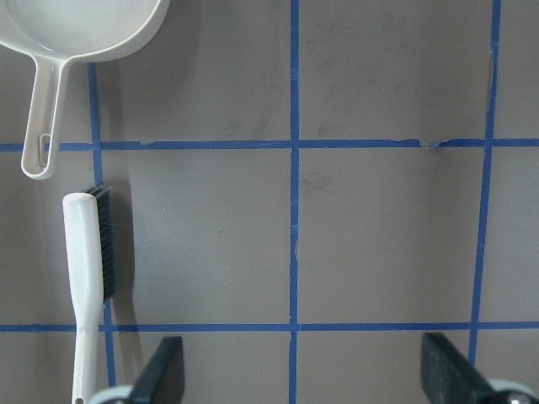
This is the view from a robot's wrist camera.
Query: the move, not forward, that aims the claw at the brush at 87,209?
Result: left 21.9 centimeters, up 2.4 centimeters
